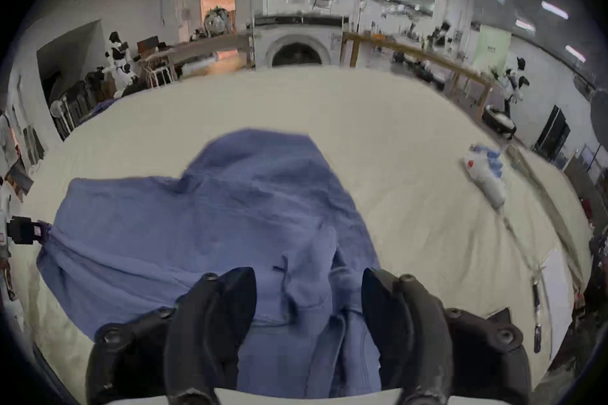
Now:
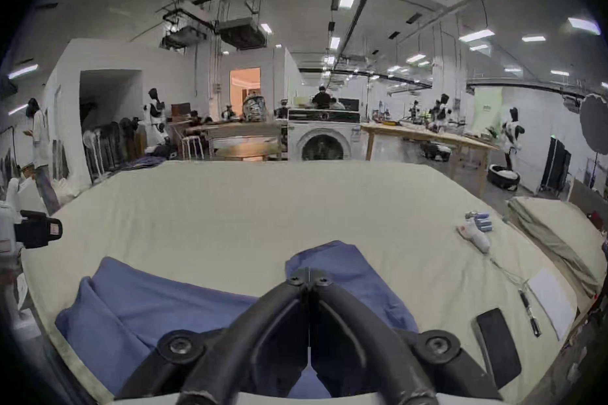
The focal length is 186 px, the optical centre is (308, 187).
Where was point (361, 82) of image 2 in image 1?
[353, 1]
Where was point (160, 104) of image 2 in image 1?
[123, 45]
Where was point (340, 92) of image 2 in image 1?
[328, 9]
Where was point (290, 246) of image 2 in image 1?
hidden
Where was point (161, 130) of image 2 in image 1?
[127, 70]
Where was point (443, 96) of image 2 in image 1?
[444, 24]
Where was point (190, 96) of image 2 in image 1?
[157, 28]
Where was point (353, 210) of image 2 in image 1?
[312, 119]
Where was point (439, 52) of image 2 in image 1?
out of view
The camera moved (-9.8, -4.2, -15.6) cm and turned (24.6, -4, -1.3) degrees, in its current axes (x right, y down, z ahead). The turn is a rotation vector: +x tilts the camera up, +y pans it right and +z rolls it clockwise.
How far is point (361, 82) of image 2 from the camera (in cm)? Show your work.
In image 1: (353, 1)
Lens distortion: too large to triangulate
Estimated depth ~ 703.1 cm
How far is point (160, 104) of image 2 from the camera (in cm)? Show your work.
In image 1: (123, 45)
Lens distortion: too large to triangulate
Estimated depth ~ 270.0 cm
